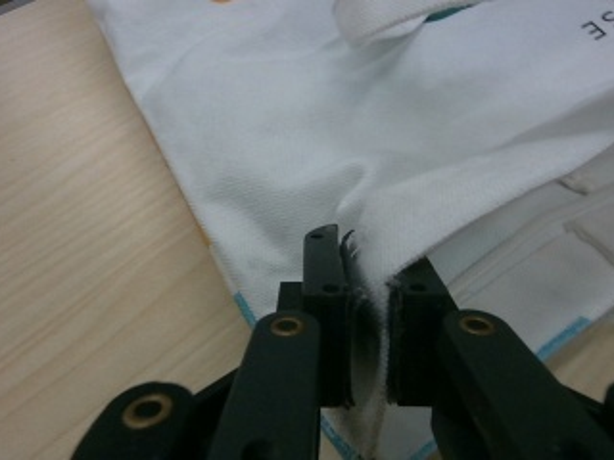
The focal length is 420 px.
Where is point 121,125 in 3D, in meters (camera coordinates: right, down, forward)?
(-0.102, -0.057, 0.232)

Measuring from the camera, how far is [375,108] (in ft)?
0.61

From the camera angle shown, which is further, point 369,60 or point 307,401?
point 369,60

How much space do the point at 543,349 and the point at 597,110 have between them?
11.4cm

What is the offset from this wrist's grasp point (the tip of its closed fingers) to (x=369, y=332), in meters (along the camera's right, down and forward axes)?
(0.000, 0.015, -0.024)

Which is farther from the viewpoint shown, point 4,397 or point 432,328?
point 4,397

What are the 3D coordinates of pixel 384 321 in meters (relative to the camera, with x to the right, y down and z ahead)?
(0.016, 0.019, 0.085)

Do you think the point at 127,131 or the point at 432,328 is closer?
the point at 432,328

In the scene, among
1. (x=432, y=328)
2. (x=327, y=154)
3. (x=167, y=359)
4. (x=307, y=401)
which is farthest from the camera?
(x=327, y=154)

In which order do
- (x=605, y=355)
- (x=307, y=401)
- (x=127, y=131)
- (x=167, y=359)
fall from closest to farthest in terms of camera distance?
1. (x=307, y=401)
2. (x=605, y=355)
3. (x=167, y=359)
4. (x=127, y=131)

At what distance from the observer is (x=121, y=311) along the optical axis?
0.16m

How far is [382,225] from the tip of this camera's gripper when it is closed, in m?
0.01

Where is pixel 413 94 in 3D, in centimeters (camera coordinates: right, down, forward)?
(4.8, -6.0, 18.4)

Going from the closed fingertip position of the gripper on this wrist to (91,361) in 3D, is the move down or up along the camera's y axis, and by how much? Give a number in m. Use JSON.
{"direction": "down", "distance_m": 0.039}

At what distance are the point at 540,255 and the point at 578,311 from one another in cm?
2.4

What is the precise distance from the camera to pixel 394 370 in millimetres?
81

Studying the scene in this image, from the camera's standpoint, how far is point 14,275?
179mm

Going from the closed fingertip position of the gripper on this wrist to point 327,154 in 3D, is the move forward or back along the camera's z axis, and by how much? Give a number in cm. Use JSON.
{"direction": "forward", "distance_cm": 6.2}

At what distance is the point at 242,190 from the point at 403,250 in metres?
0.09

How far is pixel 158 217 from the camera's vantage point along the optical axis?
0.609 feet

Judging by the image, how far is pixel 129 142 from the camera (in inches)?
8.72

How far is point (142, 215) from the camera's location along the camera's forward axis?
0.617 ft

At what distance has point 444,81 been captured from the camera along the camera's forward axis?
182 millimetres

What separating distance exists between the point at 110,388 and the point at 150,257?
52 mm

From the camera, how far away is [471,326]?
7.2cm

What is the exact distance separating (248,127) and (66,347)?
0.375ft
